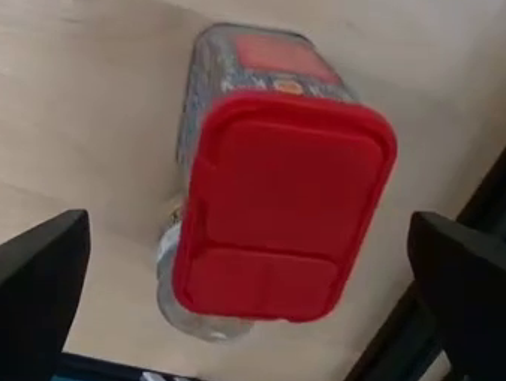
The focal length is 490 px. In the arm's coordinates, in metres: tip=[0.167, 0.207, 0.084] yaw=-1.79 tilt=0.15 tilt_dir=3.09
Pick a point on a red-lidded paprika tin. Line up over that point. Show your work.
Red-lidded paprika tin: at (280, 203)
Going straight down, the gripper lands at: (244, 204)
Error right in the image ≈ 0.009 m
Error up in the image ≈ 0.000 m
Image right, in the arm's axes = (cos(yaw), sin(yaw)) = (cos(-1.79), sin(-1.79)) = (-0.217, -0.976)
Image up, in the arm's axes = (-sin(yaw), cos(yaw)) = (0.976, -0.217)
Move = error right × image right + error up × image up = 0.009 × (-0.217, -0.976) + 0.000 × (0.976, -0.217) = (-0.002, -0.009) m
New position = tip + move = (0.167, 0.207) + (-0.002, -0.009) = (0.165, 0.198) m
Distance to move = √((-0.002)² + (-0.009)²) = 0.009 m
Lined up before moving (within 0.02 m)? 0.009 < 0.02, so yes
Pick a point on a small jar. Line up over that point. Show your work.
Small jar: at (177, 285)
Going straight down, the gripper lands at: (244, 204)
Error right in the image ≈ -0.017 m
Error up in the image ≈ -0.026 m
Image right, in the arm's axes = (cos(yaw), sin(yaw)) = (cos(-1.79), sin(-1.79)) = (-0.217, -0.976)
Image up, in the arm's axes = (-sin(yaw), cos(yaw)) = (0.976, -0.217)
Move = error right × image right + error up × image up = -0.017 × (-0.217, -0.976) + (-0.026) × (0.976, -0.217) = (-0.022, 0.022) m
New position = tip + move = (0.167, 0.207) + (-0.022, 0.022) = (0.145, 0.229) m
Distance to move = √((-0.022)² + 0.022²) = 0.031 m
Lined up before moving (within 0.02 m)? 0.031 ≥ 0.02, so no
